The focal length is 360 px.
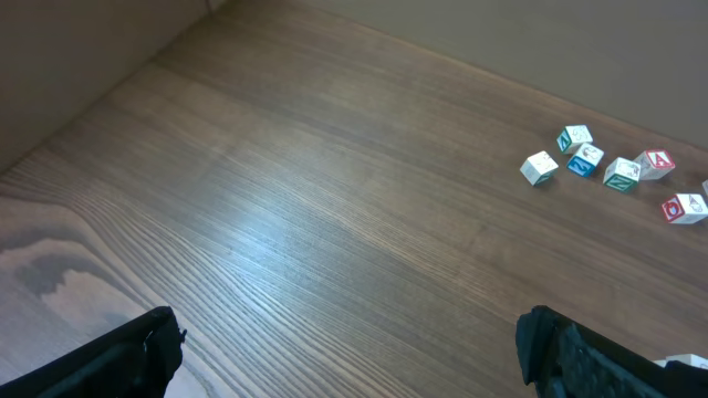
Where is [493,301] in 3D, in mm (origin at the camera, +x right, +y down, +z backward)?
(165, 121, -425)

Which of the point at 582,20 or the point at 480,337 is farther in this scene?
the point at 582,20

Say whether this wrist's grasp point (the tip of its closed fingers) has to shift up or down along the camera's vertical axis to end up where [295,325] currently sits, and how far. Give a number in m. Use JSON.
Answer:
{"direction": "down", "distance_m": 0.111}

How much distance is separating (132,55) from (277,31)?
256mm

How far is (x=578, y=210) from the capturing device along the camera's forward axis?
1.592ft

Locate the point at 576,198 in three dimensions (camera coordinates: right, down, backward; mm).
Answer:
(308, -2, -495)

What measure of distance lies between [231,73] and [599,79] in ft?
1.937

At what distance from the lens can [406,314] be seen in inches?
16.46

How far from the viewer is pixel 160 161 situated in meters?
0.529

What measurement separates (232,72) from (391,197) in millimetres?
364

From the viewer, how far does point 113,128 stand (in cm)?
56.3

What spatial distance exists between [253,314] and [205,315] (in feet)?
0.189

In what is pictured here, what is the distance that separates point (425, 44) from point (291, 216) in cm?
41.0

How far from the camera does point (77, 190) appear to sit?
50.8 cm

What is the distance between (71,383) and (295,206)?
16.95 inches

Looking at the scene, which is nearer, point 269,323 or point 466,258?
point 269,323

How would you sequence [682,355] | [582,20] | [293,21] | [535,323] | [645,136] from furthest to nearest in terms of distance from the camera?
1. [293,21]
2. [645,136]
3. [582,20]
4. [682,355]
5. [535,323]

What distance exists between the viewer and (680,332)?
0.405 m

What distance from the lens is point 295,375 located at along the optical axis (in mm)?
388

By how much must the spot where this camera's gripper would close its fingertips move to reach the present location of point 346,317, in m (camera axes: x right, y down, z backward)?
(-0.009, 0.103, -0.321)

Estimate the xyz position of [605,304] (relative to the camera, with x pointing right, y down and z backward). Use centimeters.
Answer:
(29.7, 12.4, -42.1)

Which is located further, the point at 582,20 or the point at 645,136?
the point at 645,136

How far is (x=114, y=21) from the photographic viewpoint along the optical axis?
569mm

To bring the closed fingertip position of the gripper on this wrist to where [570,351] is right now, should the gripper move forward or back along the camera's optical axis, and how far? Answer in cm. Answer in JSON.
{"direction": "back", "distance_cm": 1.9}

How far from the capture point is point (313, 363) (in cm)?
39.3

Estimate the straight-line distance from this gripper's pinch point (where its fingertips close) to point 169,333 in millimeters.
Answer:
47

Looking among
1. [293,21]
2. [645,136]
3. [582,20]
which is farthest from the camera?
[293,21]
